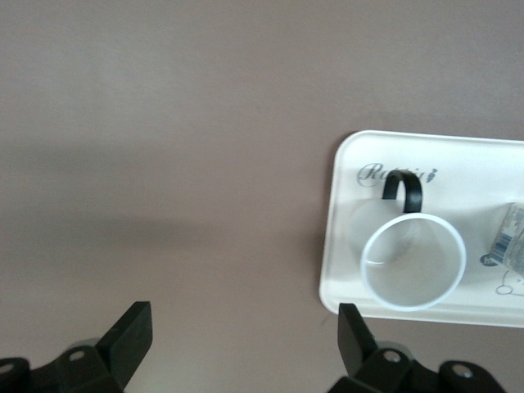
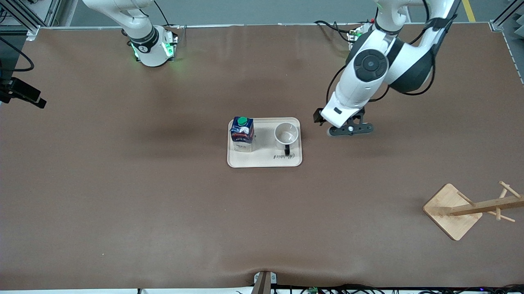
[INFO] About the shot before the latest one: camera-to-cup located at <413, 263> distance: 344 mm.
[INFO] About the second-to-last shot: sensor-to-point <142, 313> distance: 140 mm.
